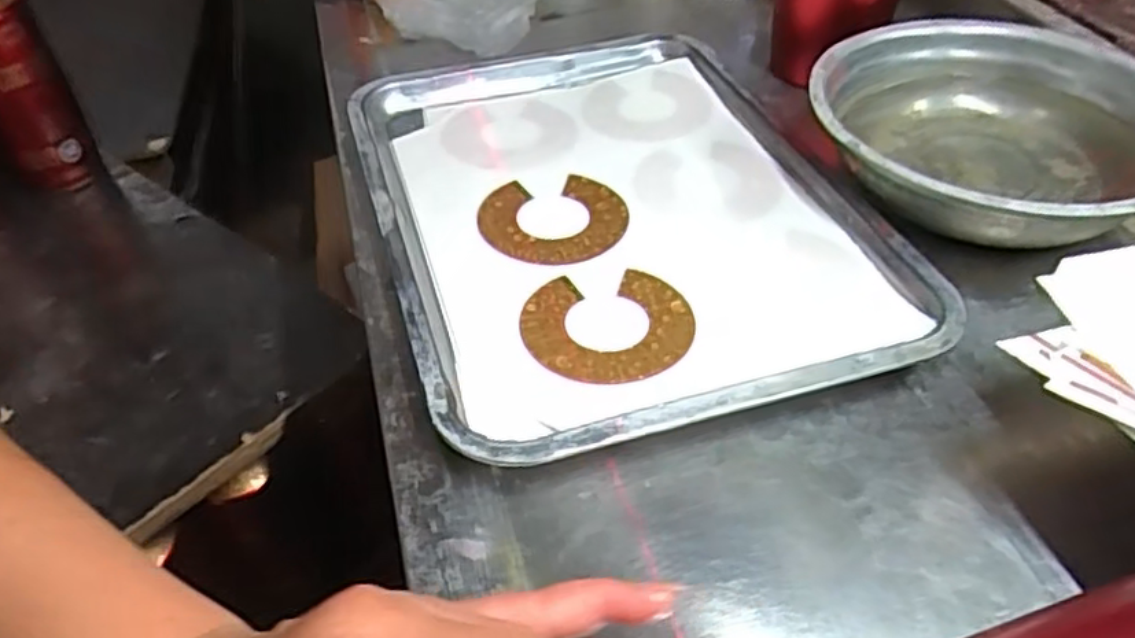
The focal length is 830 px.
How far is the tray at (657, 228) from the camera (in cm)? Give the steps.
Edges: (429, 417), (947, 278)
True size ≈ 30.6 cm
Size in pixels = √((947 - 429)² + (417 - 278)²) = 536 px
Depth = focal length × true size / size in pixels = 830 × 30.6 / 536 = 47.4 cm
